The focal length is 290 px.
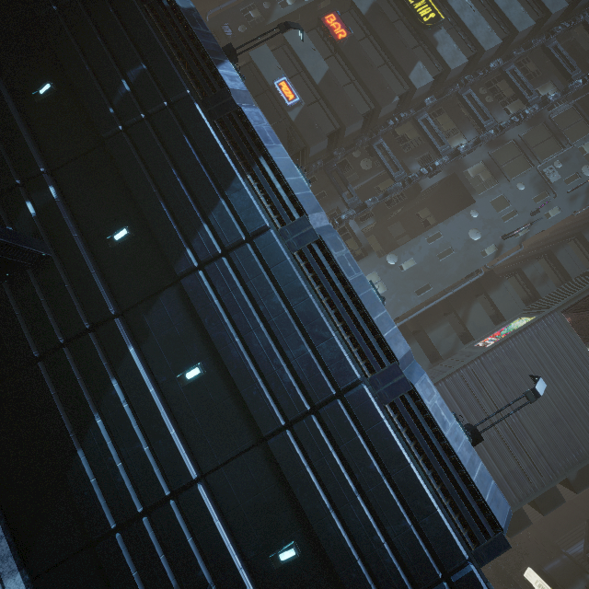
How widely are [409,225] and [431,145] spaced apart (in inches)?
284

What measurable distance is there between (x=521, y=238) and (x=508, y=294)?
176 inches

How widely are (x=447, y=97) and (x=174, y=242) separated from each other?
24842 mm

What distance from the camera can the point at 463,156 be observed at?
942 inches

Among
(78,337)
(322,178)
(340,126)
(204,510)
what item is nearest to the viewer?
(204,510)

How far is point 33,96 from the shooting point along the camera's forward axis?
11.2 metres

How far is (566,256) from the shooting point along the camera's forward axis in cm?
2406

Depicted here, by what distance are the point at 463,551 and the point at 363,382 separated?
558 cm

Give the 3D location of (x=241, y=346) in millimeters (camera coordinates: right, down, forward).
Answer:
(-1738, 1708, 9672)

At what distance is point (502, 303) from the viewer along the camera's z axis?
23.7 meters

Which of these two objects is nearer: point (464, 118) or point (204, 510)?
point (204, 510)

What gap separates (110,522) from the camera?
29.6ft

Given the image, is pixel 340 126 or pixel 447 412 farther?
pixel 340 126

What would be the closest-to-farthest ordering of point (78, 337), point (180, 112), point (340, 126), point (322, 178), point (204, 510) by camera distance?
1. point (204, 510)
2. point (78, 337)
3. point (180, 112)
4. point (340, 126)
5. point (322, 178)

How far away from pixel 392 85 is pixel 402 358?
70.6 ft

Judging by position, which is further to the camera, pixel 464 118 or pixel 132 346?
pixel 464 118

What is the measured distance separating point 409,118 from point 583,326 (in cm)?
3862

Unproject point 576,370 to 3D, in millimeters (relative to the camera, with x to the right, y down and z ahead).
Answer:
(19141, 5152, 19984)

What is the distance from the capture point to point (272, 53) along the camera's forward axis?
2236 centimetres

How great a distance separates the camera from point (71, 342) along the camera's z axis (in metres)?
9.77

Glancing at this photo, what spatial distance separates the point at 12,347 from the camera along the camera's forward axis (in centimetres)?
976

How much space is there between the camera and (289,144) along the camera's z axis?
70.0 feet

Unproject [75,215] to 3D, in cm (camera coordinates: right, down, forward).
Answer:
(-783, -282, 1055)
